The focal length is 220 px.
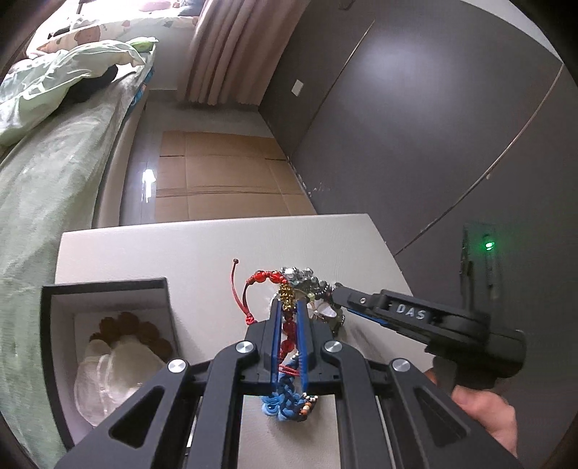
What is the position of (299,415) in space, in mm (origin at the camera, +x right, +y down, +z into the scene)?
(9, 135, 140)

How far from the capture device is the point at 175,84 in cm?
104.2

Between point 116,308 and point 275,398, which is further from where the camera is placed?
point 275,398

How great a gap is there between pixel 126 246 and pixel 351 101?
92.8 cm

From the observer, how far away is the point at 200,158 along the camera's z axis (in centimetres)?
94.0

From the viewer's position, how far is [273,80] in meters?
1.217

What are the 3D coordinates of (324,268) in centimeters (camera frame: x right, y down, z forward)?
(4.3, 2.5, 26.6)

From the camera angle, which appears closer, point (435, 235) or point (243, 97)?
point (435, 235)

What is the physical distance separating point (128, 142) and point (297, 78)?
0.961 meters

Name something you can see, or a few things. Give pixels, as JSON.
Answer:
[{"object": "rumpled light quilt", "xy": [65, 72]}, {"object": "bed", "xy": [54, 188]}, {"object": "printed pillow", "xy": [94, 32]}]

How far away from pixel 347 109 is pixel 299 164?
40.8 cm

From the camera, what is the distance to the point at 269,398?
0.494ft

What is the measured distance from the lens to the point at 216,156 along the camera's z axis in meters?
0.992

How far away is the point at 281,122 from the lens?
1207 millimetres

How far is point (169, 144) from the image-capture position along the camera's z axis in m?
0.916

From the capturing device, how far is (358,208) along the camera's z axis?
821mm

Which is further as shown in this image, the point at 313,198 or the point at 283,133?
the point at 283,133

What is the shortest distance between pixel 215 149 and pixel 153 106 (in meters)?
0.672
